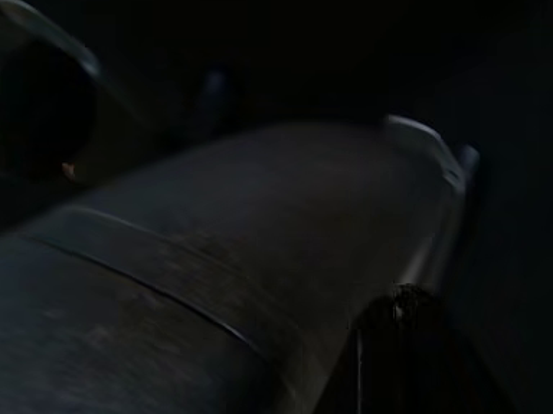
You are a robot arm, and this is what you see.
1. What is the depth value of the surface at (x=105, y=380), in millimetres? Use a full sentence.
The depth of the surface at (x=105, y=380) is 94 millimetres.
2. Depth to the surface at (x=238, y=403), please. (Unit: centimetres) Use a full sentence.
From where the picture was taken, the surface at (x=238, y=403) is about 9.6 centimetres away.
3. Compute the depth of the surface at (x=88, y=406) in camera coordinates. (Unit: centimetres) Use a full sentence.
Relative to the camera, the surface at (x=88, y=406) sits at a depth of 9.1 centimetres.
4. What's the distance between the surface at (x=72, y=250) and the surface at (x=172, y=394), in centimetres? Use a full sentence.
The distance separating the surface at (x=72, y=250) and the surface at (x=172, y=394) is roughly 3.7 centimetres.
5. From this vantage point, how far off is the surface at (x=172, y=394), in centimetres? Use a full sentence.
The surface at (x=172, y=394) appears at a camera distance of 9.3 centimetres.
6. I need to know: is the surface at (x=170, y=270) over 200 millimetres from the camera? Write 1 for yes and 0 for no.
0
